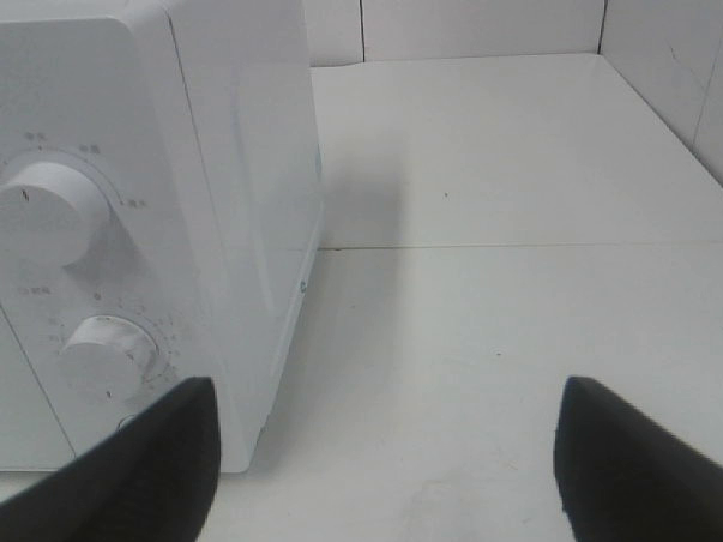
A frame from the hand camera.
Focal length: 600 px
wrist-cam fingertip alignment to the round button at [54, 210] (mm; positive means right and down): -117, -12
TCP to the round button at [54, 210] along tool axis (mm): 113
